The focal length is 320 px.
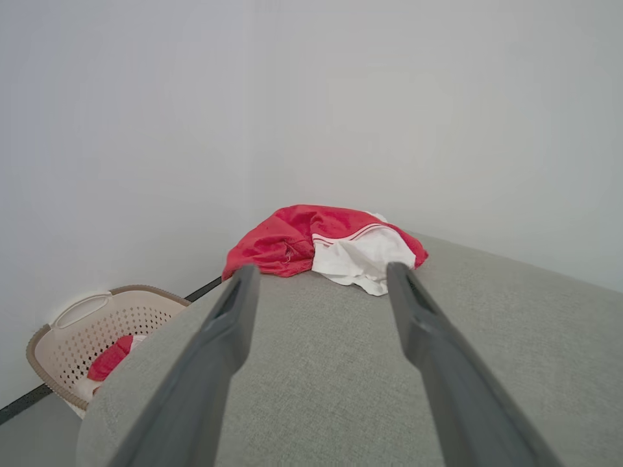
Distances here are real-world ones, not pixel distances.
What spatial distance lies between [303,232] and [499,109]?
405 mm

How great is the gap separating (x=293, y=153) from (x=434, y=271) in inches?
17.86

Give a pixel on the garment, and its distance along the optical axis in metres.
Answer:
(326, 246), 0.412 metres

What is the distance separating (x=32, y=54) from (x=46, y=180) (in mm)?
180

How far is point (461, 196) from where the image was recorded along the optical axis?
2.010 feet

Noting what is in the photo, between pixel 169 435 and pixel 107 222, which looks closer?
pixel 169 435

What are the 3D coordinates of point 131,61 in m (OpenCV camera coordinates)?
(-0.308, -0.295, 0.538)

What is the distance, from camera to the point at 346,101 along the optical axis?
641 millimetres

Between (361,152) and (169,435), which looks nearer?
(169,435)

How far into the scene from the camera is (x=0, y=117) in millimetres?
421

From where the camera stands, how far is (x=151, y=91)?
584 mm

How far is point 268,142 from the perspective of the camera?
76.6 centimetres

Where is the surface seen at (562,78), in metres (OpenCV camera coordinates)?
(0.399, -0.247, 0.469)

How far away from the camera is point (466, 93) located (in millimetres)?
539

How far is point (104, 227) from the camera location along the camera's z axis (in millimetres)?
593

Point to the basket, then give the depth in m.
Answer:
(98, 331), 0.628 m

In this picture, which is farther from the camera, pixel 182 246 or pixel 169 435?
pixel 182 246

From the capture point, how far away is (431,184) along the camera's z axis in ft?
2.068

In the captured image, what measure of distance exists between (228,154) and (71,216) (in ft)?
1.221
